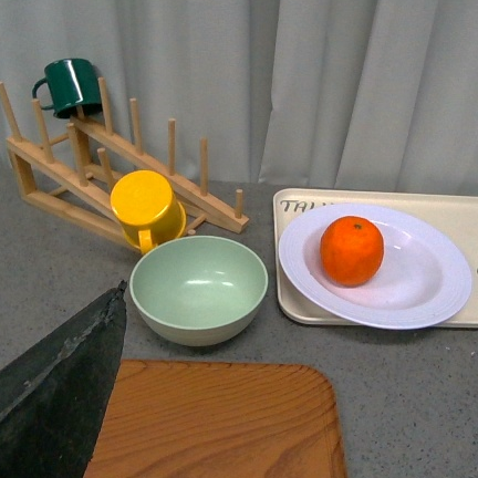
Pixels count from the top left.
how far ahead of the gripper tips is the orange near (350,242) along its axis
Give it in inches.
13.2 inches.

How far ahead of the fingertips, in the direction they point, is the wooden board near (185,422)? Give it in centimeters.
15.3 centimeters.

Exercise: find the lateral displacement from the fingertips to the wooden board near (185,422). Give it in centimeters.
Left 7.5 centimeters.

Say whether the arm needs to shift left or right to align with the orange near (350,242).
Right.

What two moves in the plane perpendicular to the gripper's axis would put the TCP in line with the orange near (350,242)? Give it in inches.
Right 3.3 inches, down 7.7 inches.

